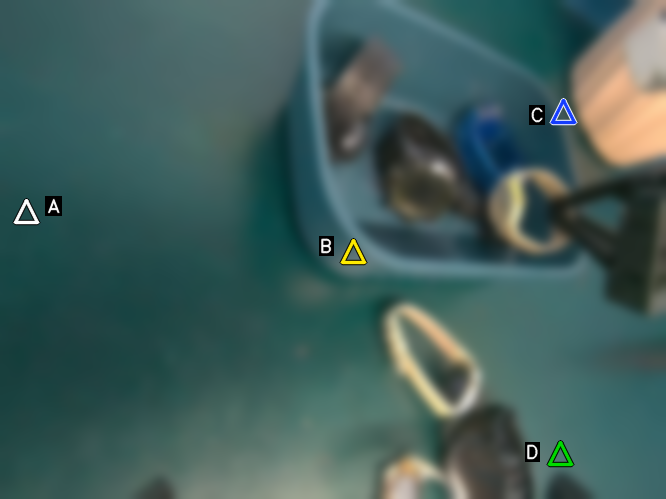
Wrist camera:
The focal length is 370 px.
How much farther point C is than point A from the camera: 0.262m.
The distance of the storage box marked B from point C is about 0.407m.
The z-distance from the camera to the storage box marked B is 0.191m.
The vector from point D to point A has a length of 0.404m.
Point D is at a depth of 0.301m.
